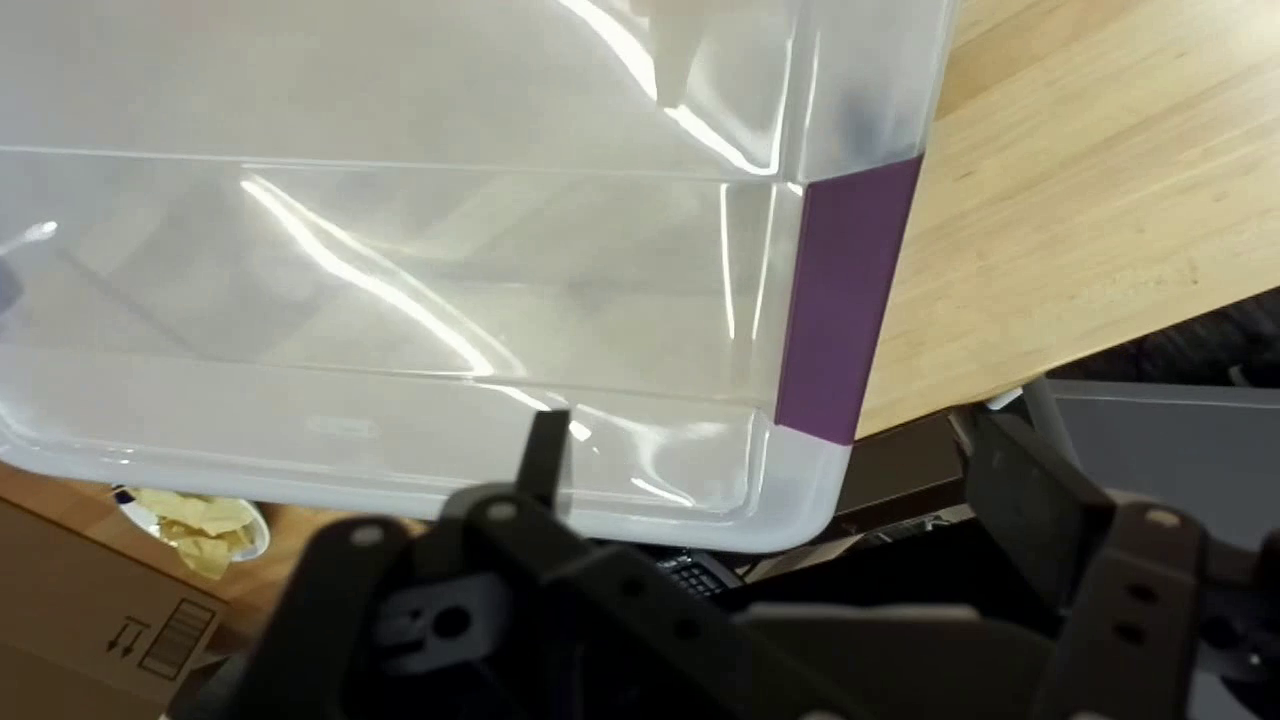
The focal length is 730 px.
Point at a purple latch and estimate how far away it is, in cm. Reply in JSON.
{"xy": [850, 299], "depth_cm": 23.2}
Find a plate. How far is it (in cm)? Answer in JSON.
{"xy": [261, 532], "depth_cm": 65.5}
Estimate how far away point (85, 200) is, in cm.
25.4
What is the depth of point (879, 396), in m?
0.46
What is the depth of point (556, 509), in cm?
12.8
